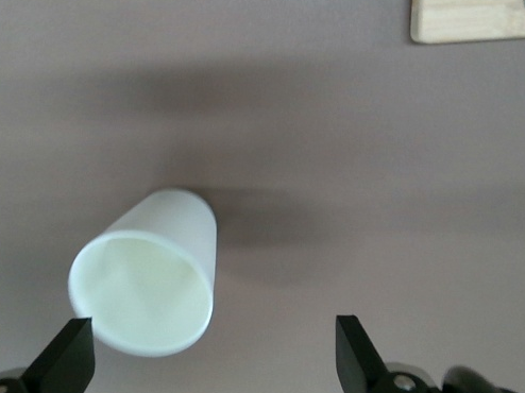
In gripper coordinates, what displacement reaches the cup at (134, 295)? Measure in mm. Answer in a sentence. Shift 52 mm left, 22 mm down and 76 mm forward.
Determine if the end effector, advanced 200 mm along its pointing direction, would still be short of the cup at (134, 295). No.
